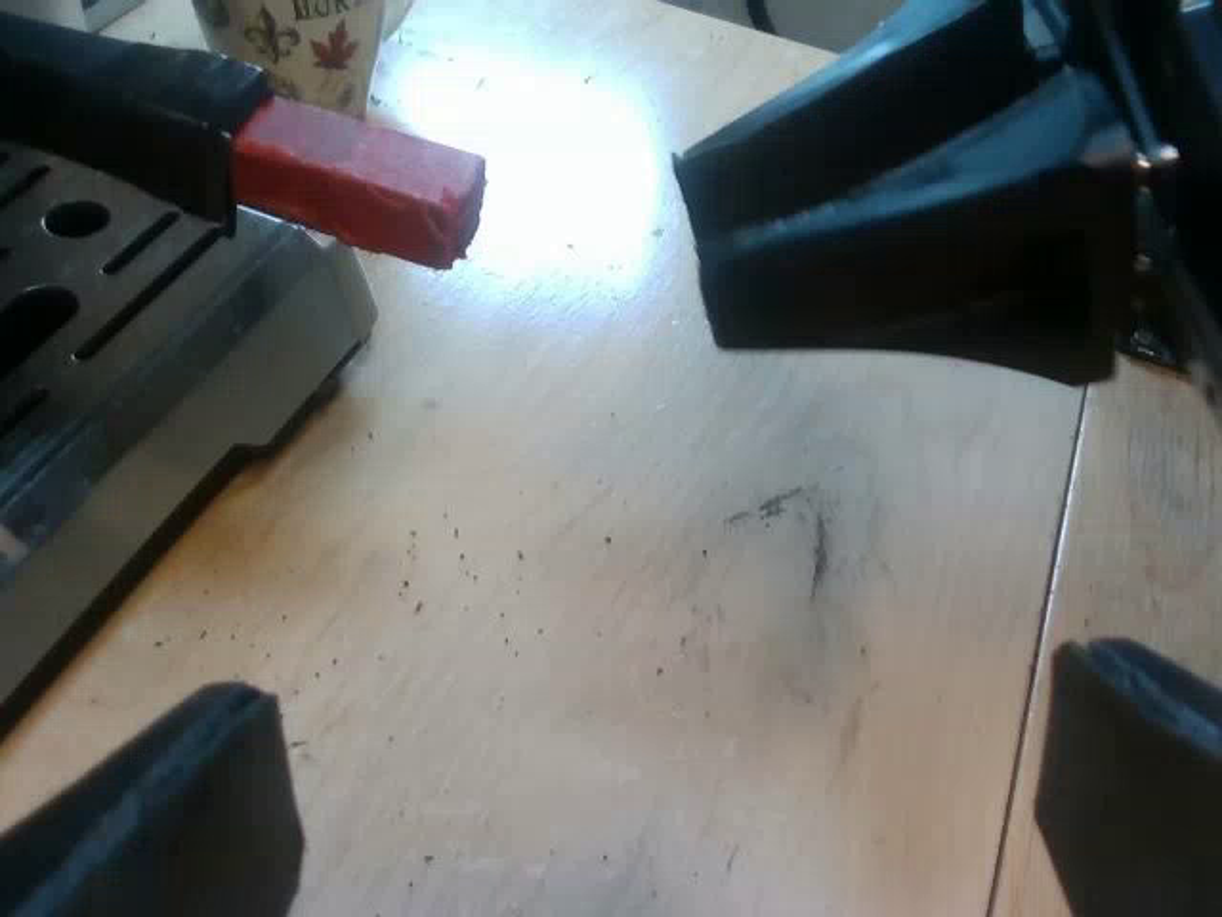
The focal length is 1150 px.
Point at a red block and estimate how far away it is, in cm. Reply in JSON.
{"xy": [392, 191], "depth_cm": 21.9}
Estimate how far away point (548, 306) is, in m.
0.44
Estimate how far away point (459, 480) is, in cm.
37.8
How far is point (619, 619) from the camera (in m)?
0.35
